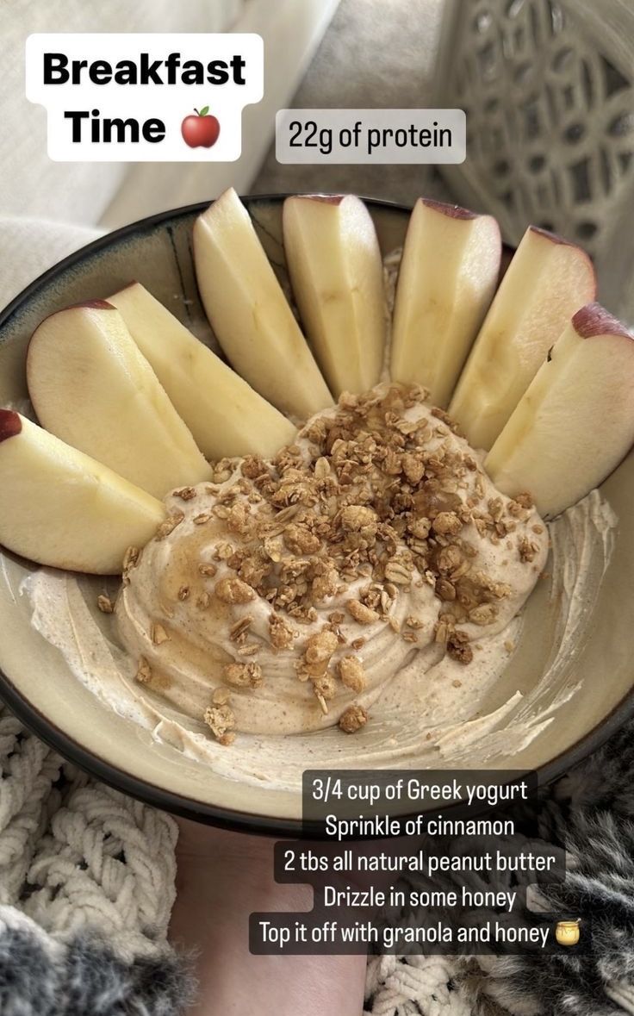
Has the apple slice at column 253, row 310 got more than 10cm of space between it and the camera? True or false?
True
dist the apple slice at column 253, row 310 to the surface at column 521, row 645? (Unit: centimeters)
11.7
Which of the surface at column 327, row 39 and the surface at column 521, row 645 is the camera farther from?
surface at column 327, row 39
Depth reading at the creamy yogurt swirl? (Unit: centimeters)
30.3
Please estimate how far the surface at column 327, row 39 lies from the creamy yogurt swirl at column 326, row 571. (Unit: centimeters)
21.5
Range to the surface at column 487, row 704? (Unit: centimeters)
30.6
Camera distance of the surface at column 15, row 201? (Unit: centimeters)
36.1
